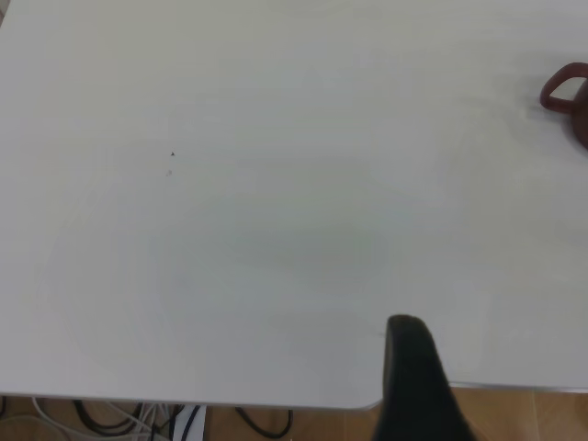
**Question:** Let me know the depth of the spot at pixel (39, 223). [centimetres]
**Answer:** 52.8

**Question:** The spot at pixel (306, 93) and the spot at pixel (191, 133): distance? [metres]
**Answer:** 0.127

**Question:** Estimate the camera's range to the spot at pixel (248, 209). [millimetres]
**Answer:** 532

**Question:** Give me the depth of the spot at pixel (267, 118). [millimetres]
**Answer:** 577

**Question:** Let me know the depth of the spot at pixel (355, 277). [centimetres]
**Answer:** 50.0

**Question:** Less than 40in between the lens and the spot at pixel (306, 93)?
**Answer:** yes

